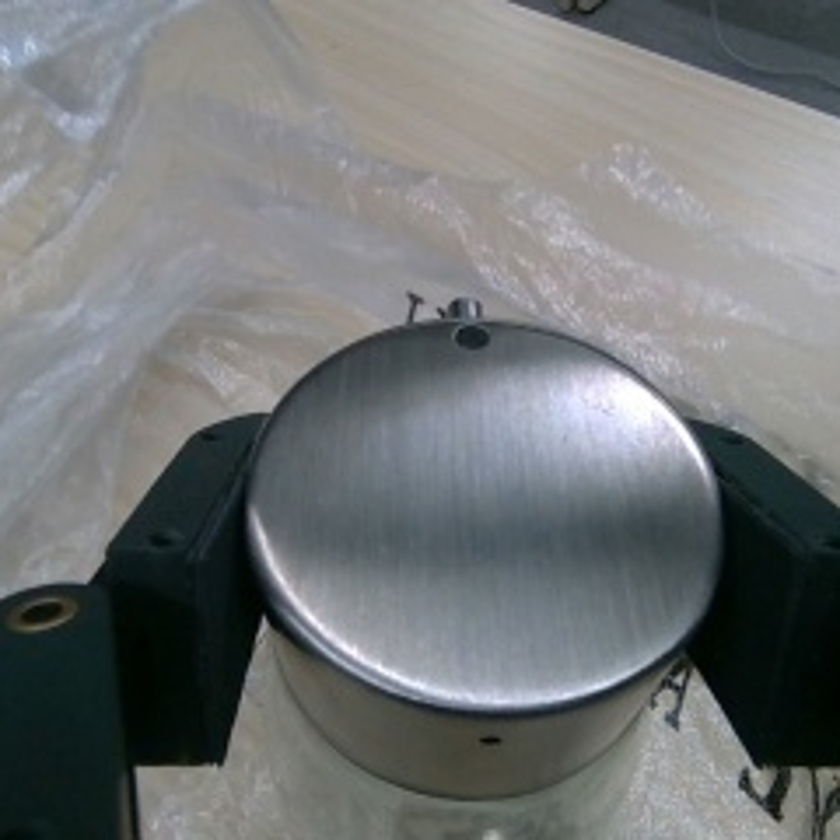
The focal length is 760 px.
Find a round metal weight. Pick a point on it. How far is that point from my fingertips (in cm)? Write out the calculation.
Where the fingertips would meet: at (454, 464), depth ≈ 11.2 cm
Round metal weight: at (484, 502), depth ≈ 7.0 cm
Ahead = object depth - fingertip depth = 7.0 - 11.2 = -4.2 cm
Right of the fingertips ≈ 0.0 cm
Down from the fingertips ≈ 0.1 cm
Total distance = sqrt(ahead^2 + right^2 + down^2) = sqrt((-4.2)^2 + 0.0^2 + 0.1^2) = 4.2 cm
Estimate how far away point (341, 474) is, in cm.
7.3
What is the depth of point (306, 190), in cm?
18.2
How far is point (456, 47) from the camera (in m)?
0.336
